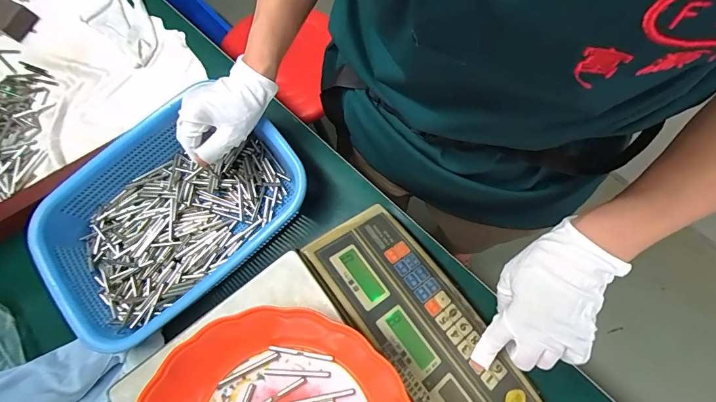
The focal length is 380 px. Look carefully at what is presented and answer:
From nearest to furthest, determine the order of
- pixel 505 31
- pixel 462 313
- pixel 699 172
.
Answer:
pixel 505 31 < pixel 699 172 < pixel 462 313

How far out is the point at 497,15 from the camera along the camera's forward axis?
0.514 feet

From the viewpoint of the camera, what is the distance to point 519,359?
1.086ft

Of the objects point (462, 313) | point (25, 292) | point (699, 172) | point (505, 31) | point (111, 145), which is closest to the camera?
point (505, 31)

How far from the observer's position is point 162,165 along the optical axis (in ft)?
1.60

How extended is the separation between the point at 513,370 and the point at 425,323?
94 mm

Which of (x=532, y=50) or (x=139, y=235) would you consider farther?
(x=139, y=235)

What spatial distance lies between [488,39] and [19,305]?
23.95 inches

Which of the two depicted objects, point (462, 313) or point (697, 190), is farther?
point (462, 313)

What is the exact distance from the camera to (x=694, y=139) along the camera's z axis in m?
0.27

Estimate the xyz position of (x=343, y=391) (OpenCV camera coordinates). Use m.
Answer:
(-0.011, 0.151, 0.301)

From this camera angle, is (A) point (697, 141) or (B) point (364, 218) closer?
(A) point (697, 141)

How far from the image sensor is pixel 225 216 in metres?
0.47

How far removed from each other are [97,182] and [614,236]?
527mm

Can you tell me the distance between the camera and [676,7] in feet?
0.41

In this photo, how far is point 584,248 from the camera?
30.2 centimetres

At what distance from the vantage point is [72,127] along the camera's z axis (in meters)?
0.53

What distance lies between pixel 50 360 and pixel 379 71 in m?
0.48

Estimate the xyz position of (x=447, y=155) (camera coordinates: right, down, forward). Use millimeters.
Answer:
(78, -40, 332)

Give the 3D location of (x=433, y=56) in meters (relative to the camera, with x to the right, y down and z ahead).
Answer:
(0.040, -0.076, 0.202)

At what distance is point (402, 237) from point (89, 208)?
37.5 cm

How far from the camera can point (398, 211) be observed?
45.4 centimetres

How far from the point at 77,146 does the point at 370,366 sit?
1.738ft
